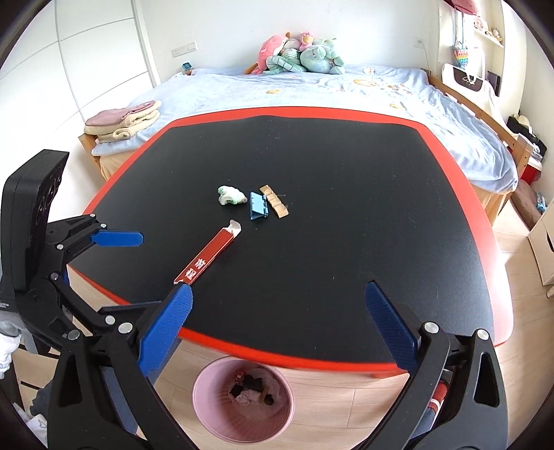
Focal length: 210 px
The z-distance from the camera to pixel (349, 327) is 6 in.
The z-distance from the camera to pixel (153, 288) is 8 in.
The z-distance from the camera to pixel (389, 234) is 8 in.
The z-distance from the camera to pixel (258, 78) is 41 in.
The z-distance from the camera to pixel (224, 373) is 16 in.
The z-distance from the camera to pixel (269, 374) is 19 in.
